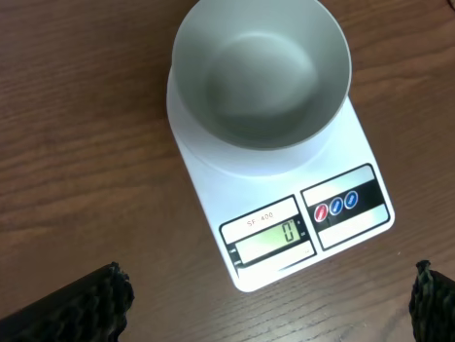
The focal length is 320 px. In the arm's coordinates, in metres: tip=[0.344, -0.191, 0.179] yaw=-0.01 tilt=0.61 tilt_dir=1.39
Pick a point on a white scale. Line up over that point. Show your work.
White scale: at (296, 199)
Going straight down, the gripper lands at: (248, 246)
Error right in the image ≈ 0.039 m
Error up in the image ≈ 0.039 m
Image right, in the arm's axes = (cos(yaw), sin(yaw)) = (cos(-0.01), sin(-0.01)) = (1.000, -0.010)
Image up, in the arm's axes = (-sin(yaw), cos(yaw)) = (0.010, 1.000)
Move = error right × image right + error up × image up = 0.039 × (1.000, -0.010) + 0.039 × (0.010, 1.000) = (0.039, 0.039) m
New position = tip + move = (0.344, -0.191) + (0.039, 0.039) = (0.383, -0.152) m
Length of the move = √(0.039² + 0.039²) = 0.055 m
Lined up already (within 0.02 m)? 0.055 ≥ 0.02, so no
